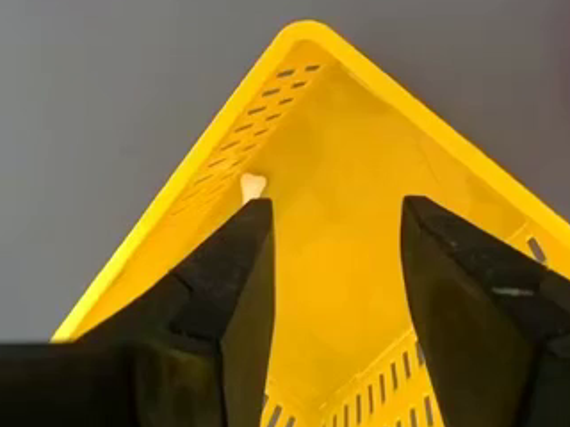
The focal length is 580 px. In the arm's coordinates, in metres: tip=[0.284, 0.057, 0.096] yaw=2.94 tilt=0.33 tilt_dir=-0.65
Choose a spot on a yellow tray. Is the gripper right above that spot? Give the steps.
Yellow tray: at (321, 127)
Where the gripper would land: (394, 129)
Error right in the image ≈ -0.025 m
Error up in the image ≈ 0.000 m
Image right, in the arm's axes = (cos(yaw), sin(yaw)) = (cos(2.94), sin(2.94)) = (-0.980, 0.200)
Image up, in the arm's axes = (-sin(yaw), cos(yaw)) = (-0.200, -0.980)
Move = error right · image right + error up · image up = -0.025 · (-0.980, 0.200) + 0.000 · (-0.200, -0.980) = (0.025, -0.005) m
Goal = tip + move = (0.284, 0.057) + (0.025, -0.005) = (0.309, 0.052) m
Length of the move = √(0.025² + (-0.005)²) = 0.025 m
Lined up (within 0.02 m)? 0.025 ≥ 0.02, so no
